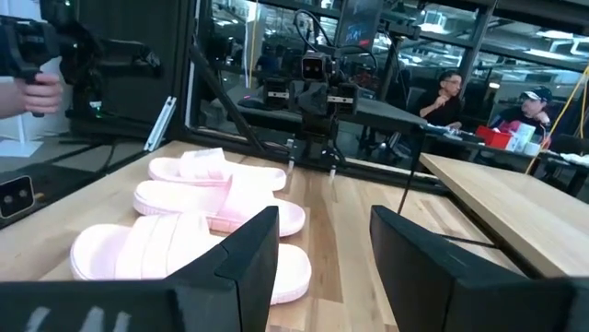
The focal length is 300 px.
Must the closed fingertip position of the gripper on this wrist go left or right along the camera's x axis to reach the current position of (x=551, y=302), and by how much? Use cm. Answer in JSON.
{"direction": "right", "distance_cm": 2.2}

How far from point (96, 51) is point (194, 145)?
32.7 cm

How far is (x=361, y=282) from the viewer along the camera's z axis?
15.00 inches

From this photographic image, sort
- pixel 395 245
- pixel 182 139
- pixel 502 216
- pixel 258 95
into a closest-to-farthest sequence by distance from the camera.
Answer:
pixel 395 245 < pixel 502 216 < pixel 182 139 < pixel 258 95

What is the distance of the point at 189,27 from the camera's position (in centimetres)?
68.7

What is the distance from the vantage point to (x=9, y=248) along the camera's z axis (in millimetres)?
312

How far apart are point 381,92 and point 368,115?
1.828ft

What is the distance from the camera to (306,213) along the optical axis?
533 millimetres

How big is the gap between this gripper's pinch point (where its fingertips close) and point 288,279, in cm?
23.6

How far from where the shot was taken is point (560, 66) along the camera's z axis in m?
3.48

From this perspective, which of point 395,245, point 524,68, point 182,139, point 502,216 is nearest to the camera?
point 395,245

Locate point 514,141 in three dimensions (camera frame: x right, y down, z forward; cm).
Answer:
(179.2, -20.5, 245.6)

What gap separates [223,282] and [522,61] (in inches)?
179.00

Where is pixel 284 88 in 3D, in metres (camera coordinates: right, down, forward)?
(-0.030, -0.155, 0.591)

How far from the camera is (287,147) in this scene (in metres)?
0.85

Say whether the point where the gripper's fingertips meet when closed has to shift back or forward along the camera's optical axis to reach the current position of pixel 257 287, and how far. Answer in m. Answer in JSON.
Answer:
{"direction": "back", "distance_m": 0.037}

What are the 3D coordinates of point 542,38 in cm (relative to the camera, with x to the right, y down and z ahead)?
(284.9, -150.1, 345.6)

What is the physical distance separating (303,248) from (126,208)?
0.26 meters

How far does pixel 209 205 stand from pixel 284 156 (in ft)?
1.18

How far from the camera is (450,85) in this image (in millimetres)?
2683

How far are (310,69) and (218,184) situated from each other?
0.29m

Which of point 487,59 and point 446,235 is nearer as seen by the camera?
point 446,235

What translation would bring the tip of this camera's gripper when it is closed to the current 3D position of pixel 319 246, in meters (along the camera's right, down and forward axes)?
(0.019, 0.101, 0.333)

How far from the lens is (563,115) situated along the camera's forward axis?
2699 millimetres

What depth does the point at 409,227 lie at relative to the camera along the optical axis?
0.09 metres

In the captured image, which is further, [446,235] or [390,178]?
[390,178]

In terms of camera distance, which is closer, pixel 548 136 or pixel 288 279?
pixel 288 279
